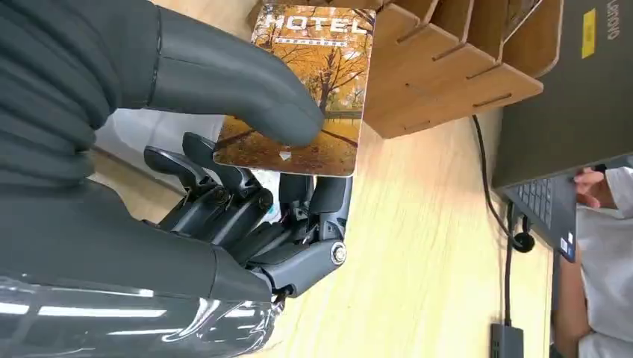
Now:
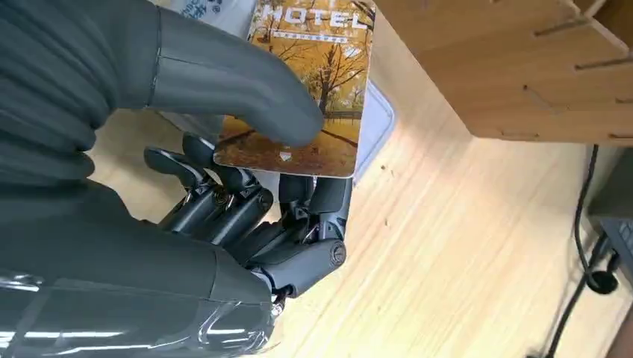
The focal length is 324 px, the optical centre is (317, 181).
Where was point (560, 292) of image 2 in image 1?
[496, 259]
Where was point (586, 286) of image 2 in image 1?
[513, 249]
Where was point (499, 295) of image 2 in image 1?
[449, 273]
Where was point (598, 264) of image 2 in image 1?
[515, 228]
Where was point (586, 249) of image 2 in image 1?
[502, 217]
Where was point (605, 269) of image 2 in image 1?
[521, 231]
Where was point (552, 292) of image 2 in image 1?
[490, 261]
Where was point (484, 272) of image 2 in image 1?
[430, 254]
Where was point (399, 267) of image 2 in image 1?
[356, 263]
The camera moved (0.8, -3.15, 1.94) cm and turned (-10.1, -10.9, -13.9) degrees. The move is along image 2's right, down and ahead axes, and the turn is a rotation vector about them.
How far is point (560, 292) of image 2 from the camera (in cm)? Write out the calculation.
Match in image 1: (496, 259)
Lens distortion: small
Corrected for the turn = (496, 259) rotated by (10.1, 10.9, 13.9) degrees = (556, 258)
Parallax in y = 258 − 292 = -34 px
Pixels from centre = 258 − 181 = 77 px
Depth = (focal length × move down − pixels from centre × move ahead) ÷ parallax = (324 × (-3.15) − 77 × 1.94) ÷ (-34) = (-1020.6 − 149.38) ÷ (-34) = -1169.98 ÷ (-34) = 34.4 cm
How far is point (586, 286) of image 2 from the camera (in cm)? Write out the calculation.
Match in image 1: (513, 249)
Lens distortion: small
Corrected for the turn = (513, 249) rotated by (10.1, 10.9, 13.9) degrees = (580, 254)
Parallax in y = 254 − 286 = -32 px
Pixels from centre = 254 − 181 = 73 px
Depth = (focal length × move down − pixels from centre × move ahead) ÷ parallax = (324 × (-3.15) − 73 × 1.94) ÷ (-32) = (-1020.6 − 141.62) ÷ (-32) = -1162.22 ÷ (-32) = 36.3 cm
